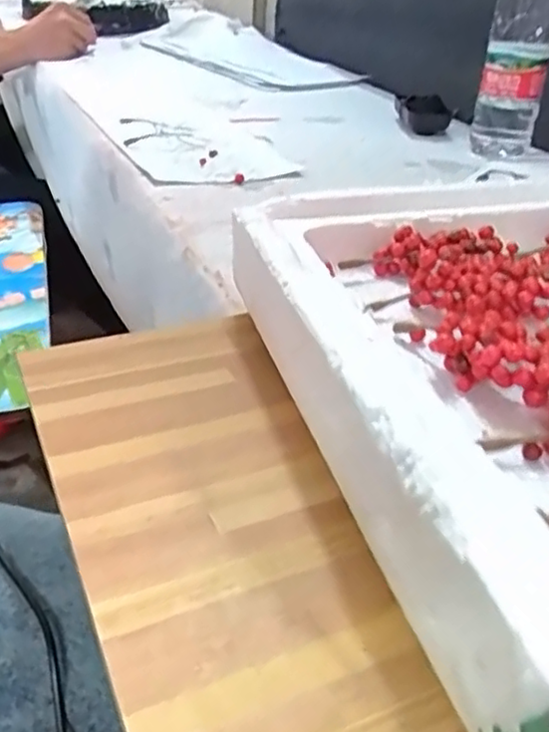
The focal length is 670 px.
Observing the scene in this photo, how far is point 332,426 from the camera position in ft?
0.751

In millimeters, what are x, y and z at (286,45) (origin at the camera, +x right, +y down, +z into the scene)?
(23, -627, 1327)

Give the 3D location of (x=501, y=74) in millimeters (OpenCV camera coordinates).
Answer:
(233, -299, 699)

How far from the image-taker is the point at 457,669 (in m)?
0.156

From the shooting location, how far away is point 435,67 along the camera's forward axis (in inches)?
37.11

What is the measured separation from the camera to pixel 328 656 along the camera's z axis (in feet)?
0.614

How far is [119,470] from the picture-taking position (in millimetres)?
254

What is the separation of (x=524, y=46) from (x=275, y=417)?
59.9 cm

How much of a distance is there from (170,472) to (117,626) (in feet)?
0.238

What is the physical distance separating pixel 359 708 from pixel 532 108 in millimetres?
701

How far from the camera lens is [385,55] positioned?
1.052 m

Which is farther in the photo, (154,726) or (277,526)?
(277,526)

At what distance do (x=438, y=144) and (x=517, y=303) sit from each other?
1.800ft

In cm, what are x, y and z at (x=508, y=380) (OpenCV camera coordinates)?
(8.4, 0.6, 24.1)

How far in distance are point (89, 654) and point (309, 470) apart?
12.4 cm

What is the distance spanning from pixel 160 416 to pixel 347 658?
0.138 metres

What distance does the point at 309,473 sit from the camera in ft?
0.827

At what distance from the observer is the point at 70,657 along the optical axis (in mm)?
278

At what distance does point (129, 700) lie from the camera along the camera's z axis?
0.172 m

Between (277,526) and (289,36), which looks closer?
(277,526)

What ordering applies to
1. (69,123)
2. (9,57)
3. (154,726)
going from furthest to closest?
1. (9,57)
2. (69,123)
3. (154,726)

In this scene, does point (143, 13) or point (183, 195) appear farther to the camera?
point (143, 13)

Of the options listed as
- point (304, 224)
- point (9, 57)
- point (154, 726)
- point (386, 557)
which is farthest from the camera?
point (9, 57)
